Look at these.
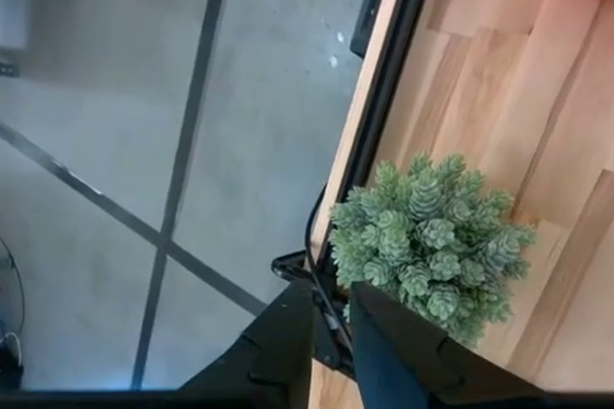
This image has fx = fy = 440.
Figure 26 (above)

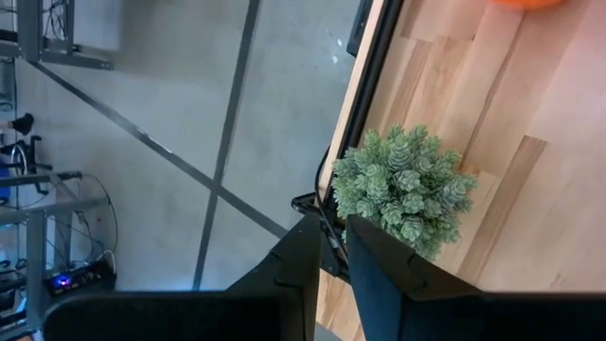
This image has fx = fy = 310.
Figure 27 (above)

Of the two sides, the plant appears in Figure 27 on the right.
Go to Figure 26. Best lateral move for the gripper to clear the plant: left.
